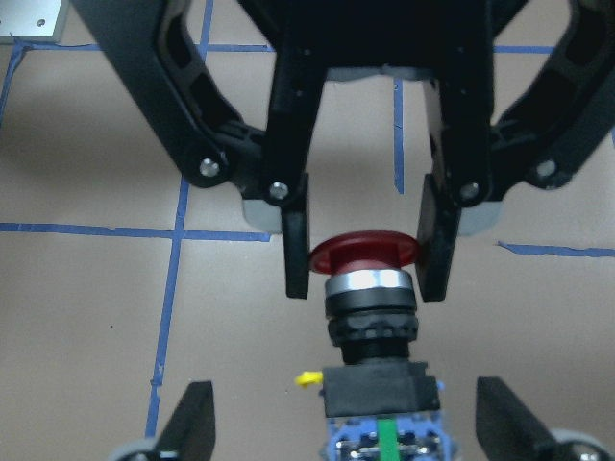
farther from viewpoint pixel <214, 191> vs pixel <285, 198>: Pixel <214, 191>
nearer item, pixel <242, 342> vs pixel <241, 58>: Pixel <242, 342>
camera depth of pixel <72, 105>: 538mm
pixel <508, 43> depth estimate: 528mm
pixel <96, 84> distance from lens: 543mm
